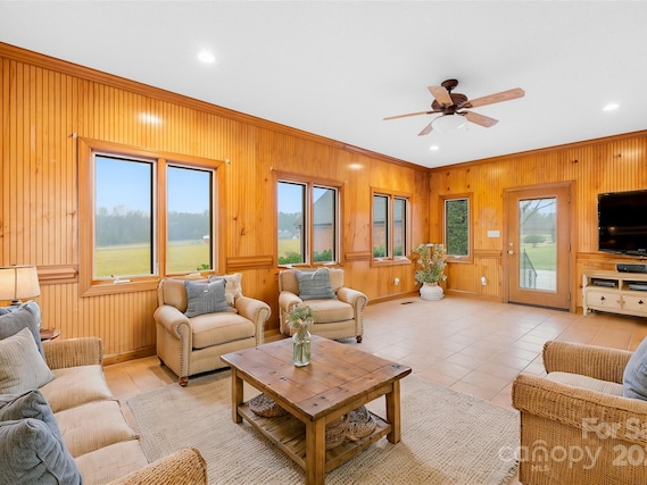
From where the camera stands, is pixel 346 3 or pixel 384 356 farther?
pixel 384 356

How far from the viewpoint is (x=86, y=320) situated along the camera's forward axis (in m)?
3.36

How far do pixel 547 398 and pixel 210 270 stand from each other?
3.65 metres

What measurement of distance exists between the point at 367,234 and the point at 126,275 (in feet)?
12.8

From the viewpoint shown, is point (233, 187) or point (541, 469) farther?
point (233, 187)

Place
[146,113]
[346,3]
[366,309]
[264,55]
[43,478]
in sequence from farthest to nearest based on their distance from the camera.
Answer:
[366,309], [146,113], [264,55], [346,3], [43,478]

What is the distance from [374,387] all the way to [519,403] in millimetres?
754

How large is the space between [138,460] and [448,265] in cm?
696

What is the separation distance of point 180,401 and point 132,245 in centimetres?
190

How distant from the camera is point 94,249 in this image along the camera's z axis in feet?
11.5

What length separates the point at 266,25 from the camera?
257 centimetres

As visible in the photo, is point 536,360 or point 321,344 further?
point 536,360

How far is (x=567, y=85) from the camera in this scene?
3435 mm

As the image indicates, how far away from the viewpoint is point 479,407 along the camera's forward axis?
254 centimetres

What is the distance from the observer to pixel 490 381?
302 cm

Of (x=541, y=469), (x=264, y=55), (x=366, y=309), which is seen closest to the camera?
(x=541, y=469)

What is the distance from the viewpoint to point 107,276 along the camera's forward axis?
3.59 m

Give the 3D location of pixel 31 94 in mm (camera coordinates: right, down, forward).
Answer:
(-2611, -1324, 3079)

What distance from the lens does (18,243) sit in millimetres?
3033

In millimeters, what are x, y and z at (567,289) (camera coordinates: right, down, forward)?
(4302, 819, 5696)

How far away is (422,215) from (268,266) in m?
4.18

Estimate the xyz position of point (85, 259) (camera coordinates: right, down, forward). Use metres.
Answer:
(-2.32, 0.17, 3.35)

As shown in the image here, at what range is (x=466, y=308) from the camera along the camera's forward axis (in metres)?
5.98
